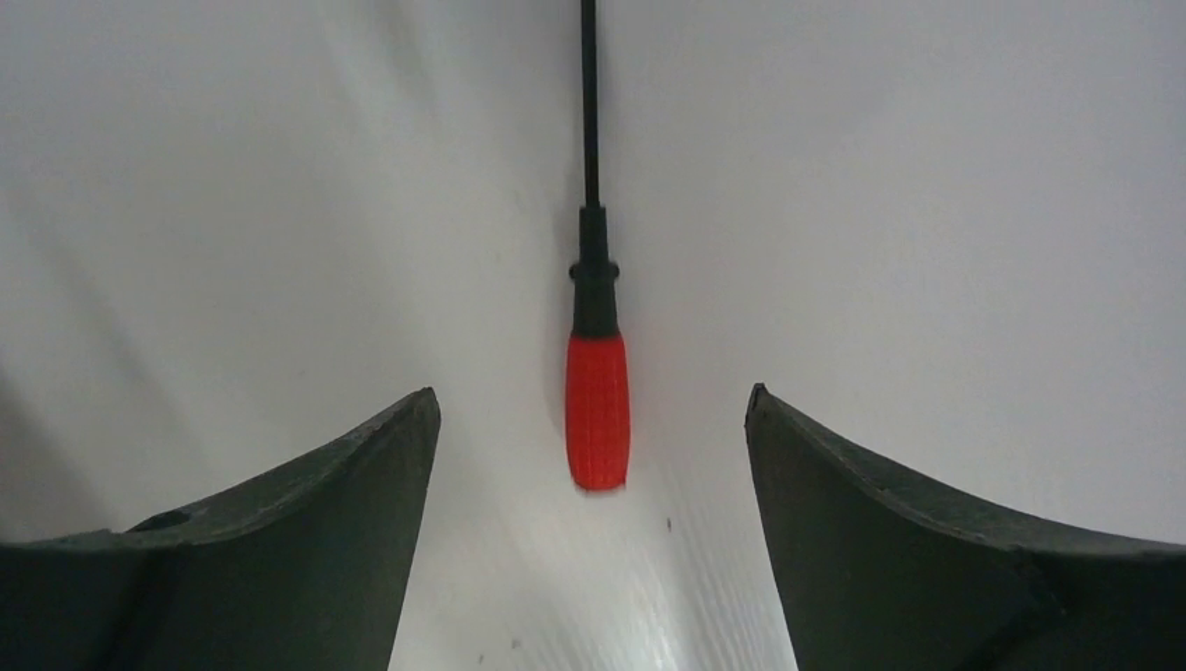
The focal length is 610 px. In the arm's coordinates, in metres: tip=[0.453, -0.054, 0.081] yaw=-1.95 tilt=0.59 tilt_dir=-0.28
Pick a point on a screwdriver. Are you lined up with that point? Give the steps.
Screwdriver: at (595, 378)
Where the gripper would land: (602, 341)
Error right in the image: about -0.002 m
Error up in the image: about -0.012 m
Image right, in the arm's axes = (cos(yaw), sin(yaw)) = (cos(-1.95), sin(-1.95)) = (-0.370, -0.929)
Image up, in the arm's axes = (-sin(yaw), cos(yaw)) = (0.929, -0.370)
Move = error right * image right + error up * image up = -0.002 * (-0.370, -0.929) + (-0.012) * (0.929, -0.370) = (-0.010, 0.006) m
Goal = tip + move = (0.453, -0.054) + (-0.010, 0.006) = (0.443, -0.048) m
Length of the move = sqrt((-0.010)^2 + 0.006^2) = 0.012 m
Lined up (within 0.02 m)? 0.012 < 0.02, so yes
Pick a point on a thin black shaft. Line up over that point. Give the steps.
Thin black shaft: at (586, 84)
Where the gripper would land: (602, 341)
Error right in the image: about -0.007 m
Error up in the image: about 0.079 m
Image right, in the arm's axes = (cos(yaw), sin(yaw)) = (cos(-1.95), sin(-1.95)) = (-0.370, -0.929)
Image up, in the arm's axes = (-sin(yaw), cos(yaw)) = (0.929, -0.370)
Move = error right * image right + error up * image up = -0.007 * (-0.370, -0.929) + 0.079 * (0.929, -0.370) = (0.076, -0.023) m
Goal = tip + move = (0.453, -0.054) + (0.076, -0.023) = (0.529, -0.077) m
Length of the move = sqrt(0.076^2 + (-0.023)^2) = 0.079 m
Already lined up (within 0.02 m)? 0.079 >= 0.02, so no
